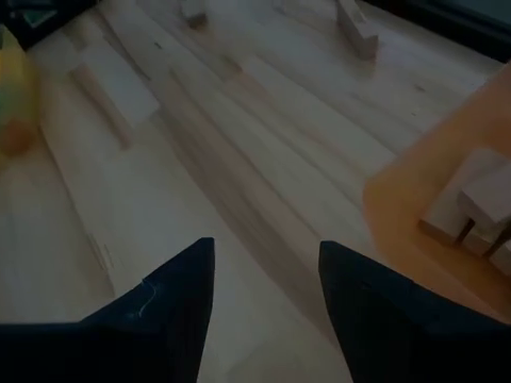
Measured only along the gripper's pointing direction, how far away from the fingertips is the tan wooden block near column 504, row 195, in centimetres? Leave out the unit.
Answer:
8.8
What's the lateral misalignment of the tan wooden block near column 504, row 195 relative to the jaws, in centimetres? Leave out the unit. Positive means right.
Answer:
+14.1
